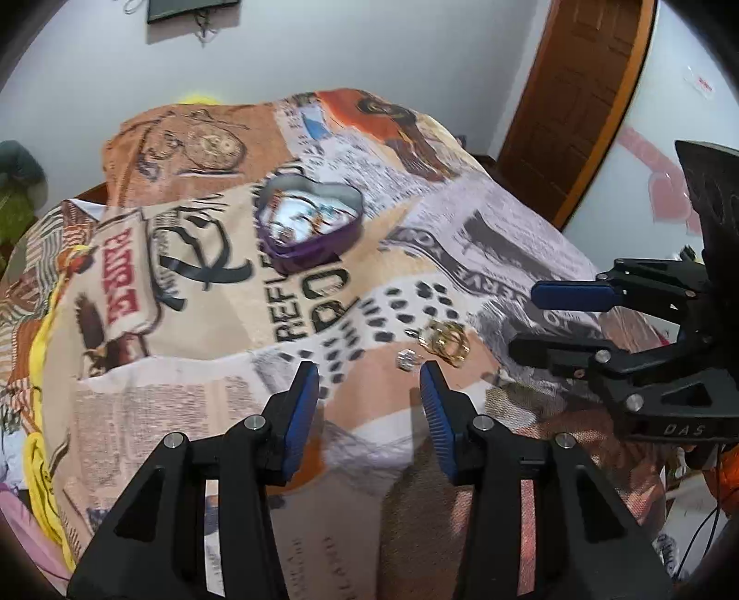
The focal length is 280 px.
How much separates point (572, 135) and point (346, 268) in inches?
76.92

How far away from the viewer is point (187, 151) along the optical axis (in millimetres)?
368

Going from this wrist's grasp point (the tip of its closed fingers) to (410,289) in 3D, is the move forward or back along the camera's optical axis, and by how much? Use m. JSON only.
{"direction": "forward", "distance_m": 0.058}

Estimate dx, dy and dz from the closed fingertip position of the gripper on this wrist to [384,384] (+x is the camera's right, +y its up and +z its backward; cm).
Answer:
(0.8, -1.0, -1.2)

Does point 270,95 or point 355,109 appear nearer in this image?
point 355,109

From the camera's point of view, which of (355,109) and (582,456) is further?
(355,109)

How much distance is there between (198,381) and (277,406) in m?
0.110

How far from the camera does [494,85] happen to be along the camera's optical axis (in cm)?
142.3

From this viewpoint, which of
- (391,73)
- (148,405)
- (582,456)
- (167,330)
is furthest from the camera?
(391,73)

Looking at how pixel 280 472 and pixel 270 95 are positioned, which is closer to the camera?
pixel 280 472

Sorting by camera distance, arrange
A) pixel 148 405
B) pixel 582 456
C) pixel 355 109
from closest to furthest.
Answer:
pixel 582 456
pixel 148 405
pixel 355 109

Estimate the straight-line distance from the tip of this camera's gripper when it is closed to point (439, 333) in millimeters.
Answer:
61

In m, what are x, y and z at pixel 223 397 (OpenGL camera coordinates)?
(-0.092, -0.063, -0.153)

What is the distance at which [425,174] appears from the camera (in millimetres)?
397

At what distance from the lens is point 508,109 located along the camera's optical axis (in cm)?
161.1

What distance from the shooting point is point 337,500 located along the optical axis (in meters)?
0.105

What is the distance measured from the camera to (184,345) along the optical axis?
17.1cm

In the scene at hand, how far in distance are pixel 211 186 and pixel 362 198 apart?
292mm

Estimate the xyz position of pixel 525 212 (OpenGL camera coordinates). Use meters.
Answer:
(0.224, 0.122, -0.353)

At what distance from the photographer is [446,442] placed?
7.4 centimetres

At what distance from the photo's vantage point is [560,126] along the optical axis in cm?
130.7

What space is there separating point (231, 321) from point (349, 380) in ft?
0.351

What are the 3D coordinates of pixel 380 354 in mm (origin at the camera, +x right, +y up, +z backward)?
(6, -32, -156)

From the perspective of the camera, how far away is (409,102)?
1.356m

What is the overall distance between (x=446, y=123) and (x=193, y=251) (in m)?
1.880

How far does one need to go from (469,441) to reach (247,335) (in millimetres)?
169

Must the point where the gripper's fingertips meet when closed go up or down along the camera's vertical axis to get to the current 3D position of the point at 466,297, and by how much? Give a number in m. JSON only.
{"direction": "up", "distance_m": 0.035}
